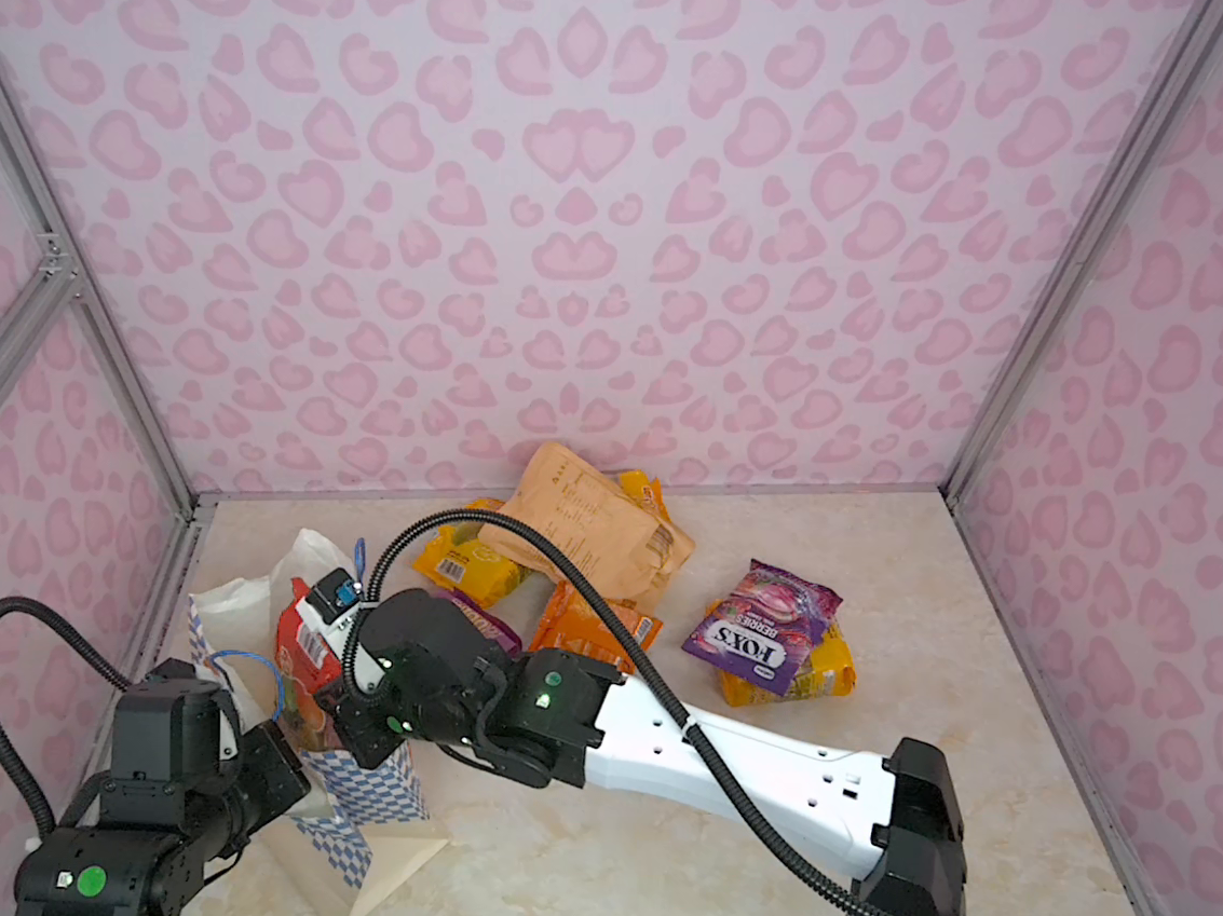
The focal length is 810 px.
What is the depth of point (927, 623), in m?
1.081
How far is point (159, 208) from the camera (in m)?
0.918
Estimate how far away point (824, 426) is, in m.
1.182
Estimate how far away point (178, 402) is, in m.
1.125
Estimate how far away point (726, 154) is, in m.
0.899
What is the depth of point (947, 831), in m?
0.513
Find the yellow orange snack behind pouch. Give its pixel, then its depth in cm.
(636, 478), 119.8 cm
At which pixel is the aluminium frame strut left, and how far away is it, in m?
(7, 349), 0.818 m
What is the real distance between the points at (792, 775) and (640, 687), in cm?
10.5
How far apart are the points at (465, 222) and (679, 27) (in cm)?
29.7
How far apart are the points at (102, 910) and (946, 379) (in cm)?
114.8
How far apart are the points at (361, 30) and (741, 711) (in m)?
0.855
